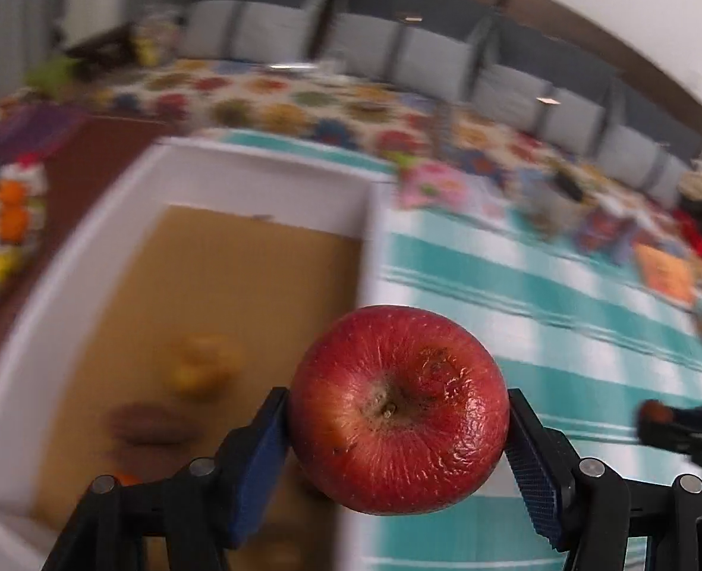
spatial distance the spot at column 479, row 281 to the spot at column 654, row 139 (mm) ... 1360
the spot at column 654, row 139 depth (from camera) (mm) ... 1063
true distance the spot at column 696, row 188 to the spot at column 258, row 193 (mm) ... 1774
the spot at column 573, row 142 or the spot at column 258, row 193 in front ... spot at column 258, row 193
real distance the spot at column 573, row 142 to the spot at column 536, row 380 (mm) ... 1247
estimated depth of the spot at column 225, row 15 (mm) ... 1047
further back: the spot at column 696, row 188 or the spot at column 479, row 281 ... spot at column 696, row 188
range to the spot at column 536, row 380 (mm) ... 411
